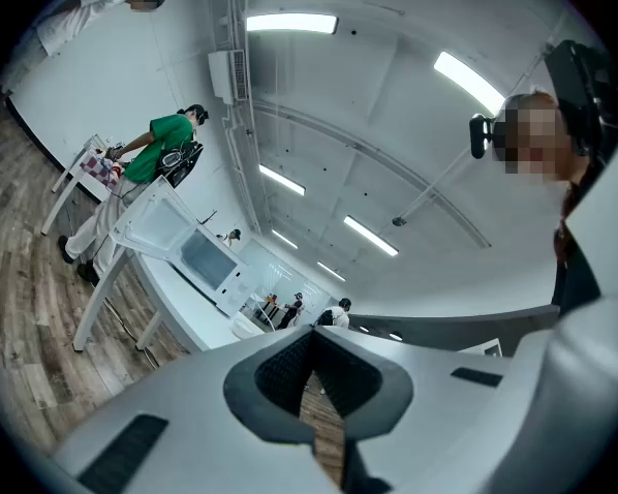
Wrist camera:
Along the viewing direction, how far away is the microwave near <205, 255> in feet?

roughly 2.2 ft

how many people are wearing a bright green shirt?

just one

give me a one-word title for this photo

workshop

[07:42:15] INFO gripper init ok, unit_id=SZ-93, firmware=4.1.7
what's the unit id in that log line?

the unit id is SZ-93.

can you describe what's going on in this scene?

it's a wide fisheye view of a white room with wood-look flooring, bright ceiling lights and several people around. someone on the left is leaning over a small white table, near a white microwave with its door open. a gripper fills the bottom of the view, and a person with a blurred face is close by on the right.

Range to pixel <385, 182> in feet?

roughly 8.2 ft

